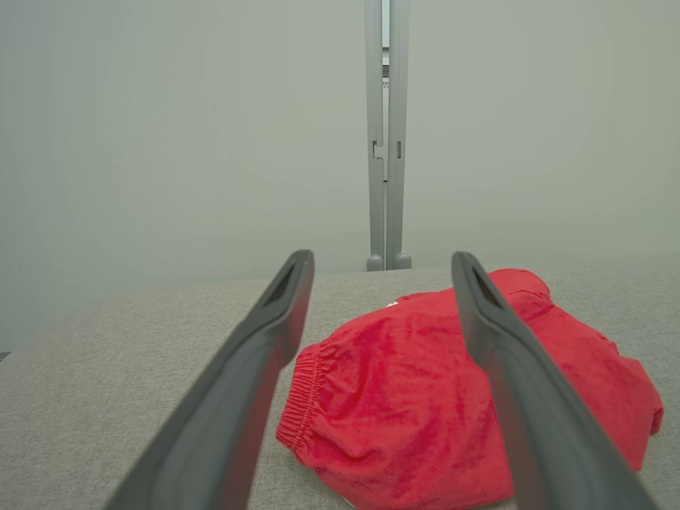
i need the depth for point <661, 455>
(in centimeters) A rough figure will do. 22 centimeters
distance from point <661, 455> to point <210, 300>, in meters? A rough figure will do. 0.45 meters
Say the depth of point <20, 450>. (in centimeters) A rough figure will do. 27 centimeters
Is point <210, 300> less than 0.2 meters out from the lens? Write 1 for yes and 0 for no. 0
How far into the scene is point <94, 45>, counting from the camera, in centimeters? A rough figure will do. 62 centimeters
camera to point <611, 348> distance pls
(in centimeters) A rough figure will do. 27 centimeters
